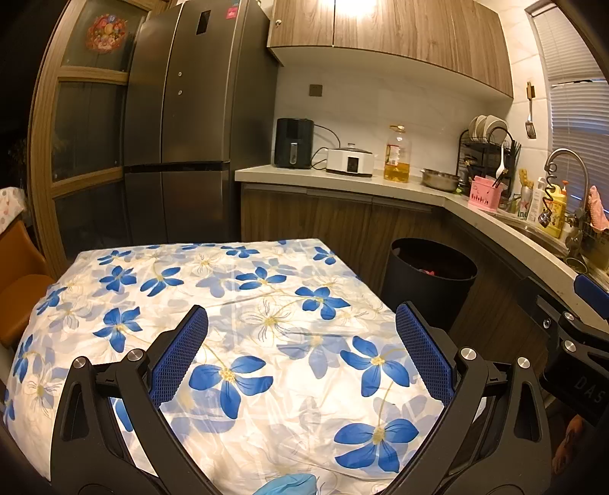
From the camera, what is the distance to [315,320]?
361mm

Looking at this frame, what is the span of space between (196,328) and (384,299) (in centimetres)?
48.2

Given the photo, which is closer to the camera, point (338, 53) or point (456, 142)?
point (338, 53)

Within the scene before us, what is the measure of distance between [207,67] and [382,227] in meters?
1.077

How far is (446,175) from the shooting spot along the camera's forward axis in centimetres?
113.3

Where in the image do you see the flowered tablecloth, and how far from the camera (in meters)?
[243,304], 0.376 meters

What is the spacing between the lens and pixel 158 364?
0.064 m

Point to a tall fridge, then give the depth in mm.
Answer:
(187, 125), 848 mm

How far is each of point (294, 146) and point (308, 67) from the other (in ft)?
2.153

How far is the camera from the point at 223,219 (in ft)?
3.274

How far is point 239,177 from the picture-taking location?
1019mm

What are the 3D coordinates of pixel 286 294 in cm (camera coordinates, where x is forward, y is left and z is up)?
(41.6, 2.8, -9.5)

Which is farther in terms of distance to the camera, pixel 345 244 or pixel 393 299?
pixel 345 244

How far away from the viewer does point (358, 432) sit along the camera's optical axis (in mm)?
193

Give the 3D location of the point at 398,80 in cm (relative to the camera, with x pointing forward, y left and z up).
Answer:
(117.8, -64.6, 108.4)

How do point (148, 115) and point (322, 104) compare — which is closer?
point (148, 115)

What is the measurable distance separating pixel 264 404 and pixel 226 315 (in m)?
0.166

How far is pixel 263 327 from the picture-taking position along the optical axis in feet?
1.092

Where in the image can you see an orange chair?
(19, 297)

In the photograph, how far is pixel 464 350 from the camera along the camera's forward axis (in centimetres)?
6.5
